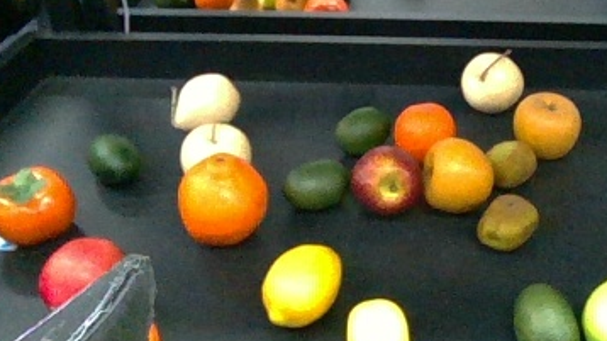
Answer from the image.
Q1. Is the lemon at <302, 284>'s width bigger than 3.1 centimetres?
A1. yes

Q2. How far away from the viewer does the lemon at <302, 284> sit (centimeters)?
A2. 62.1 centimetres

